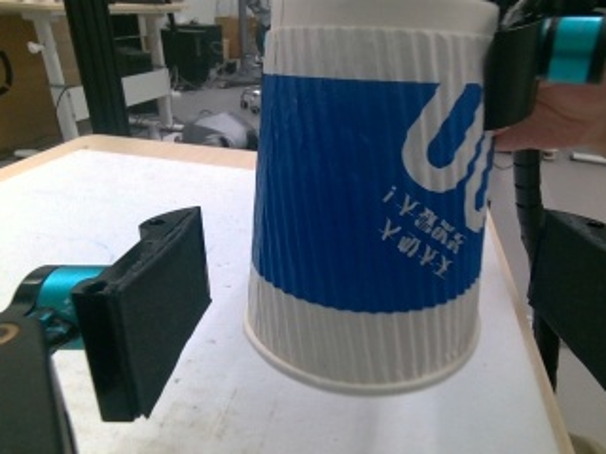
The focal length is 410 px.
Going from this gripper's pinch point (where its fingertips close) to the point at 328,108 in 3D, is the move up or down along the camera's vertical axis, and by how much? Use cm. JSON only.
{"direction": "up", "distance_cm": 3.2}

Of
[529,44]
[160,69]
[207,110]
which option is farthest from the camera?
[207,110]

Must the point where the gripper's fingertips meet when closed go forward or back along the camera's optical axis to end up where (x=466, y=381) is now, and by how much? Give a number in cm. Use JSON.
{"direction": "forward", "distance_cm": 11.6}

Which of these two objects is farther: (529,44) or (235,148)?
(235,148)

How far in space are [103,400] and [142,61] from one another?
283.7cm

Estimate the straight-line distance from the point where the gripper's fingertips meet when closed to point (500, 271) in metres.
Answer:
0.258

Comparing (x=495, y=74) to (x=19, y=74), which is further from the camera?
(x=19, y=74)

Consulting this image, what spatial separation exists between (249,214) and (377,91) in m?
0.327

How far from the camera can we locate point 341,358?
10.2cm

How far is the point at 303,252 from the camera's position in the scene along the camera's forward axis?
0.323ft

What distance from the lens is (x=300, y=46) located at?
0.087m

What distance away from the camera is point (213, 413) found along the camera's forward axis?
0.212m

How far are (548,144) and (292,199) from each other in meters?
0.192

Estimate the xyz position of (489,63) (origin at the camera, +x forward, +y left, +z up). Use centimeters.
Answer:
(8.9, -4.2, 3.7)

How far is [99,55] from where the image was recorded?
1203 millimetres

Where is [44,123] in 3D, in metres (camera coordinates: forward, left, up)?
(2.317, 1.397, 0.560)

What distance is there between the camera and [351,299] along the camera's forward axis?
0.097 m

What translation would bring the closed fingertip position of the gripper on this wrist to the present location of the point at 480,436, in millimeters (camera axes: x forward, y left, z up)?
(87, -71, -98)

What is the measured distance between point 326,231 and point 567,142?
0.646 feet

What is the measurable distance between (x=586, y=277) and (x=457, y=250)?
28 millimetres

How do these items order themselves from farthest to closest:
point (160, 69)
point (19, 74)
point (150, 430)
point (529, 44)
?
point (160, 69)
point (19, 74)
point (150, 430)
point (529, 44)

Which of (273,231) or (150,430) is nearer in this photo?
(273,231)

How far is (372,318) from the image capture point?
97 millimetres

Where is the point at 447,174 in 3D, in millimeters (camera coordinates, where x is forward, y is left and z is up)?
(89, -32, 12)

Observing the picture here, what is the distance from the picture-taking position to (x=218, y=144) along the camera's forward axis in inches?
74.69

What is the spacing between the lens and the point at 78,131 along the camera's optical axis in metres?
2.062
